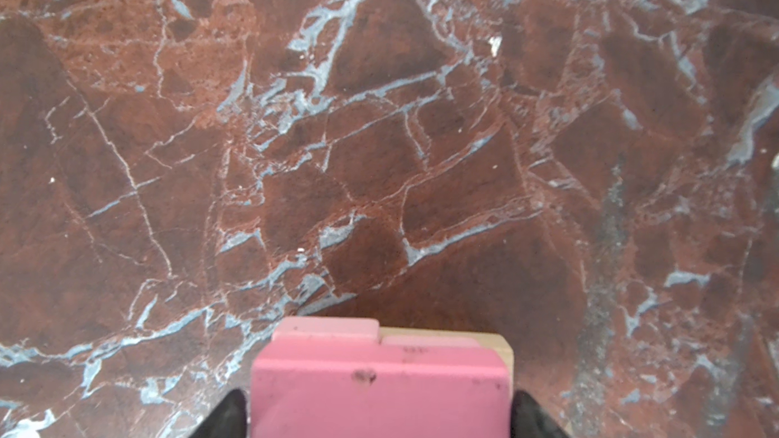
The lateral move that lines the hand up with the top pink block at <378, 428> is 0.2 centimetres right.
From the lens, the top pink block at <378, 428> is about 8.7 centimetres away.
